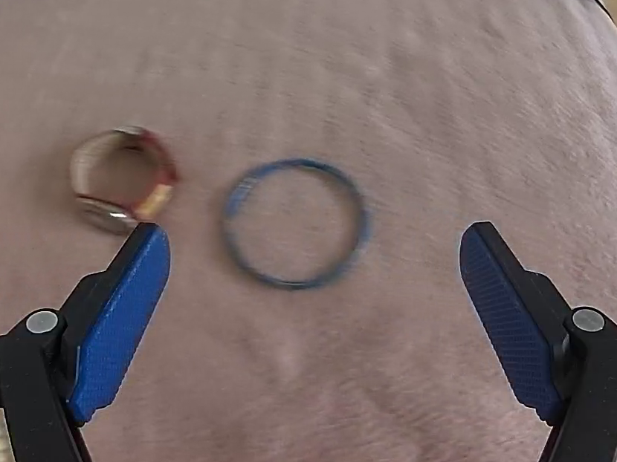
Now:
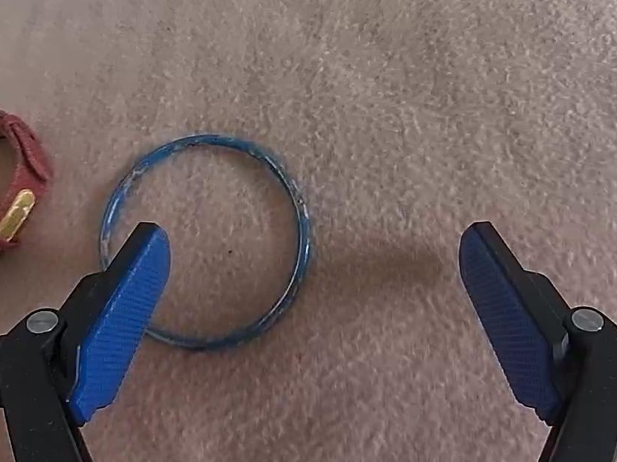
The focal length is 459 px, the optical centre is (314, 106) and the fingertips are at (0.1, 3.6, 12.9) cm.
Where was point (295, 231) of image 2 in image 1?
[360, 219]
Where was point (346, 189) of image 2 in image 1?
[391, 197]
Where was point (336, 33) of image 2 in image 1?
[381, 102]
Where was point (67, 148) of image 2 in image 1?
[192, 159]
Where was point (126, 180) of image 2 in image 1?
[240, 185]
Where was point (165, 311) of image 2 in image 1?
[272, 265]
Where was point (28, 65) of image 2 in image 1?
[147, 98]
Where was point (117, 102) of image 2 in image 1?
[229, 132]
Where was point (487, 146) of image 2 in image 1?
[474, 178]
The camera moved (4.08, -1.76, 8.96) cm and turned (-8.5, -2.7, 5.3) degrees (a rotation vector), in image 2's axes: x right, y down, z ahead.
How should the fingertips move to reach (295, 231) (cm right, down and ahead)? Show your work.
Match in image 1: (360, 219)
Lens distortion: small
Corrected for the turn = (360, 219) rotated by (8.5, 2.7, -5.3) degrees = (388, 144)
Shift in x = 388 − 295 = 93 px
Pixels from centre = 388 − 314 = 74 px
Depth = (focal length × move right − pixels from centre × move ahead) ÷ shift = (459 × 4.08 − 74 × 8.96) ÷ 93 = (1872.72 − 663.04) ÷ 93 = 1209.68 ÷ 93 = 13.0 cm
Right of the camera = (x − centre x) × depth ÷ focal length = (295 − 314) × 13.0 ÷ 459 = -0.5 cm
Down from the camera = (y − centre y) × depth ÷ focal length = (231 − 106) × 13.0 ÷ 459 = 3.5 cm
From the fingertips = (right, down, depth) − fingertips = (-0.5, 3.5, 13.0) − (0.1, 3.6, 12.9) = (-0.6, -0.1, 0.1) cm
Between the fingers? yes
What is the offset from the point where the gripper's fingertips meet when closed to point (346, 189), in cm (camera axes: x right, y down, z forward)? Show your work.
Match in image 1: (391, 197)
Lens distortion: small
Corrected for the turn = (391, 197) rotated by (8.5, 2.7, -5.3) degrees = (417, 120)
Shift in x = 417 − 346 = 71 px
Pixels from centre = 417 − 314 = 103 px
Depth = (focal length × move right − pixels from centre × move ahead) ÷ shift = (459 × 4.08 − 103 × 8.96) ÷ 71 = (1872.72 − 922.88) ÷ 71 = 949.84 ÷ 71 = 13.4 cm
Right of the camera = (x − centre x) × depth ÷ focal length = (346 − 314) × 13.4 ÷ 459 = 0.9 cm
Down from the camera = (y − centre y) × depth ÷ focal length = (189 − 106) × 13.4 ÷ 459 = 2.4 cm
From the fingertips = (right, down, depth) − fingertips = (0.9, 2.4, 13.4) − (0.1, 3.6, 12.9) = (0.8, -1.2, 0.5) cm
Between the fingers? maybe
